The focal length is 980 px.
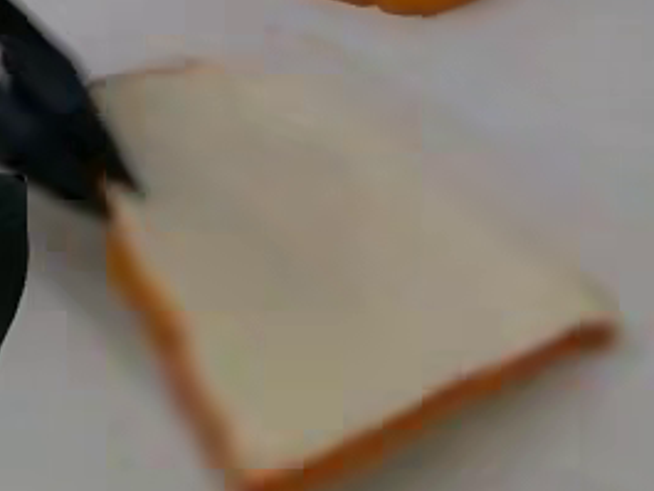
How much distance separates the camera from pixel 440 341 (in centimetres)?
25.5

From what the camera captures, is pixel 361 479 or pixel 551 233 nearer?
pixel 361 479

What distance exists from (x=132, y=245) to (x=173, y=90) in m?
0.074

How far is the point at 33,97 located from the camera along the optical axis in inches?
10.08

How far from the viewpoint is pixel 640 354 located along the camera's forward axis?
10.07 inches

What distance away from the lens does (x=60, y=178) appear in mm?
266

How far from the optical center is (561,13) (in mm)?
344

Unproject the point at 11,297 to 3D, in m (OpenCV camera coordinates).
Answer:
(-0.033, 0.005, 0.100)

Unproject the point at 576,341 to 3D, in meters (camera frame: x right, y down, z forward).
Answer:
(0.063, 0.024, 0.259)

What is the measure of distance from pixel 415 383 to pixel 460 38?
0.469 ft

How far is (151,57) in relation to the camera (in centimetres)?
33.8

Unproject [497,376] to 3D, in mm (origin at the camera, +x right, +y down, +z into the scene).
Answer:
(42, 32, 252)

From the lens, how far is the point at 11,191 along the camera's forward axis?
0.099 meters

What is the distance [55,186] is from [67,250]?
0.064 feet

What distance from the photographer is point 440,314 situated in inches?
10.27

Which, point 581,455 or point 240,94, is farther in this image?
point 240,94

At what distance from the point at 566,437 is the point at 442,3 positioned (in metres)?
0.167

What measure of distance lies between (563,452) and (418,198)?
84mm

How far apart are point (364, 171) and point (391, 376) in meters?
0.074

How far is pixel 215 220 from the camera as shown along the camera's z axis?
275 mm

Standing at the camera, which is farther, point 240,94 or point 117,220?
point 240,94
